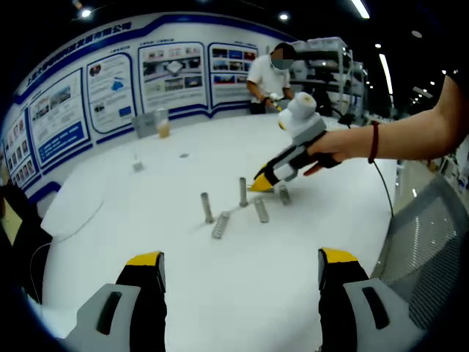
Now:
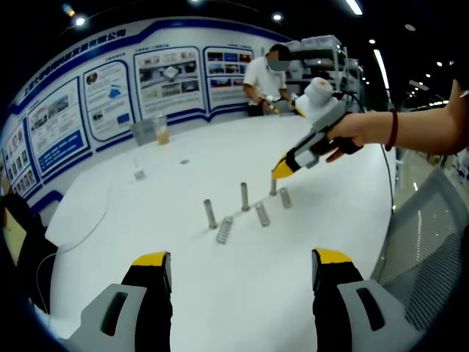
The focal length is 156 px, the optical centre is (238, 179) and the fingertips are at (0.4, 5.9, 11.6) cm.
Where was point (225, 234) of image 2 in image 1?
[221, 230]
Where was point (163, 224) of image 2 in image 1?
[159, 217]
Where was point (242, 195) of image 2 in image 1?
[241, 190]
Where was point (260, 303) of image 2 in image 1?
[257, 301]
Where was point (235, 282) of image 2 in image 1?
[231, 279]
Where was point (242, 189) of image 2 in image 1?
[241, 184]
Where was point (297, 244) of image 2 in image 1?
[296, 242]
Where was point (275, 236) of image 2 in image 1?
[273, 233]
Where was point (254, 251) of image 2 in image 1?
[251, 248]
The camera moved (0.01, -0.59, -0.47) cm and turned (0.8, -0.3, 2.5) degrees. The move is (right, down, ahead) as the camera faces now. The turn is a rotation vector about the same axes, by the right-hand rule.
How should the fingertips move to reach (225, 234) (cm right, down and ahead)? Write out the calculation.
Same point in image 1: (221, 230)
Lens distortion: small
Corrected for the turn = (221, 230) rotated by (-0.8, 0.3, -2.5) degrees = (224, 233)
Disparity in x = 224 - 225 = -1 px, too small to triangulate
Estimated depth ~ 24.8 cm
Right of the camera ~ -2.1 cm
Down from the camera ~ 9.1 cm
From the fingertips = (right, down, depth) - fingertips = (-2.1, 9.1, 24.8) - (0.4, 5.9, 11.6) = (-2.5, 3.2, 13.2) cm
Between the fingers? no
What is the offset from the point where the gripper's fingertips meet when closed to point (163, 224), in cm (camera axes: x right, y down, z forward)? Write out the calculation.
Same point in image 1: (159, 217)
Lens distortion: too large to triangulate
Estimated depth ~ 27.7 cm
Right of the camera ~ -14.9 cm
Down from the camera ~ 9.0 cm
From the fingertips = (right, down, depth) - fingertips = (-14.9, 9.0, 27.7) - (0.4, 5.9, 11.6) = (-15.3, 3.1, 16.1) cm
Between the fingers? no
